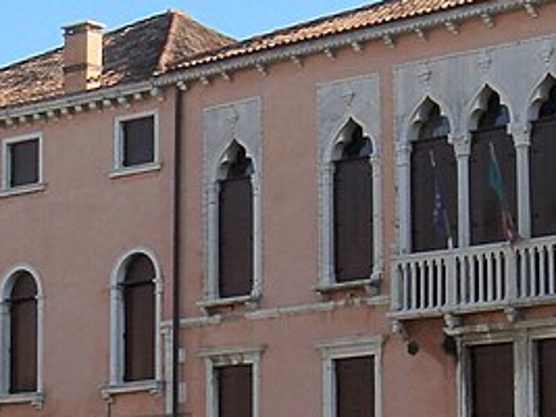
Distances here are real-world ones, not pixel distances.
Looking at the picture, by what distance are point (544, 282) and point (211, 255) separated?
5.96m

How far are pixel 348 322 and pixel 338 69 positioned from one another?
10.8 ft

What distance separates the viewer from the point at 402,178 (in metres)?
27.8

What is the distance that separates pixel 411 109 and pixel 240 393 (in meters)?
4.73

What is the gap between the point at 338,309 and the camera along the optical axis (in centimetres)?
2835

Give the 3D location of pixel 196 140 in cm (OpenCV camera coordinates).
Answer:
(-112, -93, 3053)

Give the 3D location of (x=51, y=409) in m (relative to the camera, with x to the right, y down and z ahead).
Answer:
(-3.29, 2.91, 32.04)

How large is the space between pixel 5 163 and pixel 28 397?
3.61 metres

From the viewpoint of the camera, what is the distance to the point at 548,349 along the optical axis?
85.8ft

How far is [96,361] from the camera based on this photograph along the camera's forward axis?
3144 cm

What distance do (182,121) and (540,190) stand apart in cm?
635

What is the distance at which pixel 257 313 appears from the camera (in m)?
29.4

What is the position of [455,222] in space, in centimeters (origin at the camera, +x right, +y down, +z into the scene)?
(219, 17, 2715)

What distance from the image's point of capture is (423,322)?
1069 inches

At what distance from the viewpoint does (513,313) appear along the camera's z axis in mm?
26022

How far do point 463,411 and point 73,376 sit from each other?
23.7 feet

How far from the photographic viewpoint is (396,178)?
91.4 ft

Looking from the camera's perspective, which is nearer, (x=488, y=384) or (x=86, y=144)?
(x=488, y=384)

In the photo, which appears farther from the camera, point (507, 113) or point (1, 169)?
point (1, 169)

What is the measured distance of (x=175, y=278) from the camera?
30.4 m
